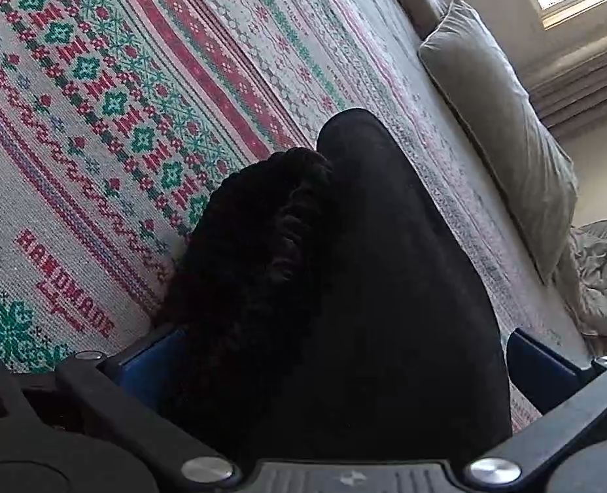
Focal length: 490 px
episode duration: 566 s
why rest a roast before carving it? Resting lets the juices settle back into the meat so fewer run out when it's cut.
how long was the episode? 566 s
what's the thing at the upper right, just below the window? It's a grey pillow or cushion.
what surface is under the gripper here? a cloth with colourful patterned bands
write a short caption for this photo A gripper reaches around a black, soft-looking item with a braided-looking edge on a patterned cloth.
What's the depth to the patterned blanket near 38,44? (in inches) 5.6 inches
